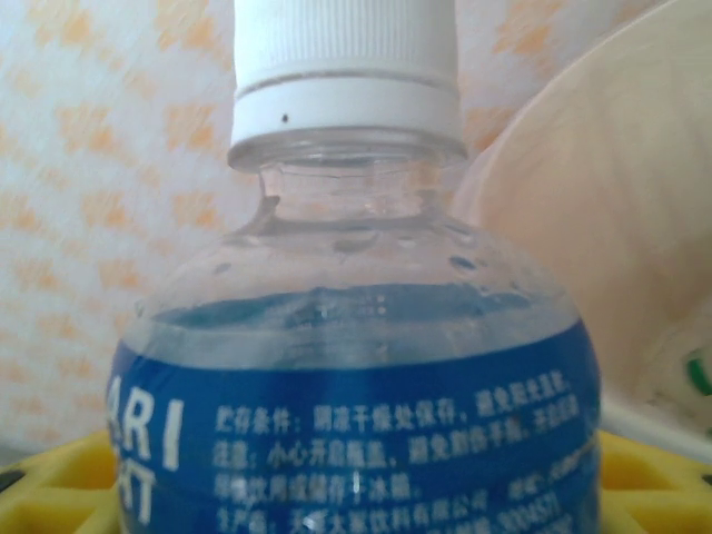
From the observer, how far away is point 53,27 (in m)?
0.340

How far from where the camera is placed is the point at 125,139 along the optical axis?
0.405 m

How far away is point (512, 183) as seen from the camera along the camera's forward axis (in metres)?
0.277

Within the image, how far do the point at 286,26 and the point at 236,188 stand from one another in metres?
0.392

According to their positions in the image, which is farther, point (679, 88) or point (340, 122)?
point (679, 88)

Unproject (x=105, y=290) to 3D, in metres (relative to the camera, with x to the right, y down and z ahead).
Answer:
(-0.315, 0.034, 0.533)

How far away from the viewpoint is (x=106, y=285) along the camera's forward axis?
0.527 meters

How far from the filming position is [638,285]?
381 millimetres

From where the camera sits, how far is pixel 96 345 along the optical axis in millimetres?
599

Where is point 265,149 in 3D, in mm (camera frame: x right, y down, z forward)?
(-18, -22, 83)

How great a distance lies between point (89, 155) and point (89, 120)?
3.6 cm

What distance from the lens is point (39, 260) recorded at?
495mm

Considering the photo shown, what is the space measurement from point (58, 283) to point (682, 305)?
67.0 centimetres

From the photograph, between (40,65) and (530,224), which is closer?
(530,224)

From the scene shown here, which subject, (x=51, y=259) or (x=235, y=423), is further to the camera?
(x=51, y=259)

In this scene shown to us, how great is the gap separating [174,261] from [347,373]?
507mm

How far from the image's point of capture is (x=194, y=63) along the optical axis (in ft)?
1.200
